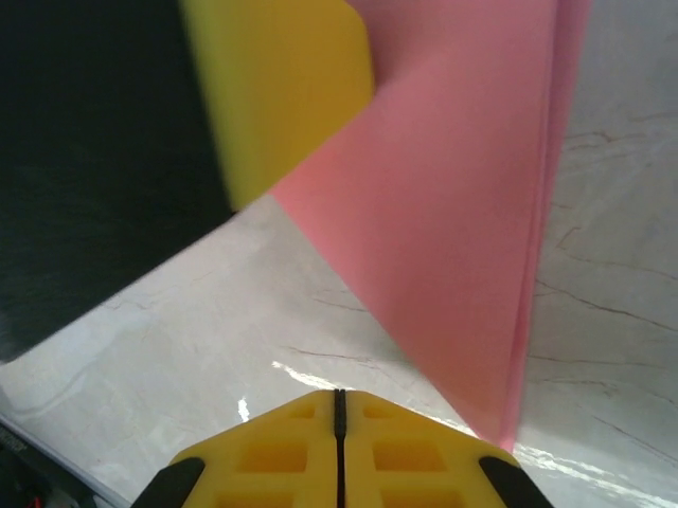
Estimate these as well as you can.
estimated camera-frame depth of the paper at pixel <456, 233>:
83mm
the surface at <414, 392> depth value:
104mm
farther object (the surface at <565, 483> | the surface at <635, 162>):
the surface at <565, 483>
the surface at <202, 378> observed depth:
153mm
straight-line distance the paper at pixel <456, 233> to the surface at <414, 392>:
44mm
